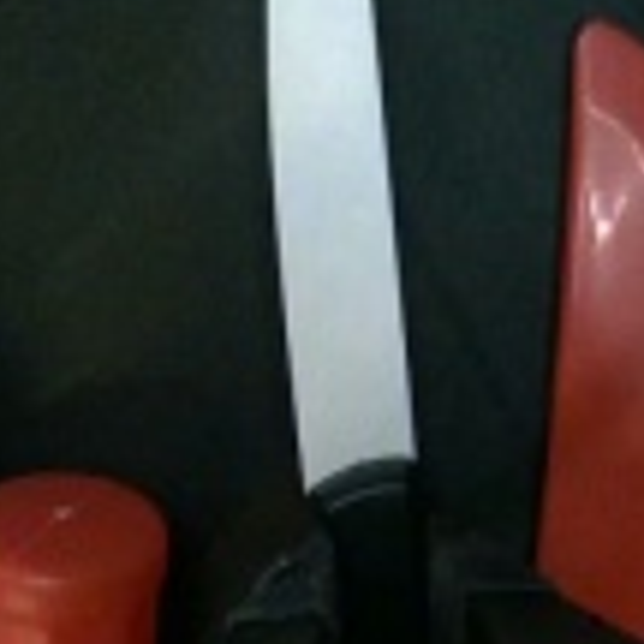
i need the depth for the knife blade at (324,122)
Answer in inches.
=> 5.1 inches
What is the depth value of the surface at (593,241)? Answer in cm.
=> 12.9 centimetres
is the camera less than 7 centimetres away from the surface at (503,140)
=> No
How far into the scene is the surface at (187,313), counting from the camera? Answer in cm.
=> 13.7 centimetres
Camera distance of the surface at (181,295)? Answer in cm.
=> 13.6 centimetres
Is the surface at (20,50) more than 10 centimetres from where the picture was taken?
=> Yes
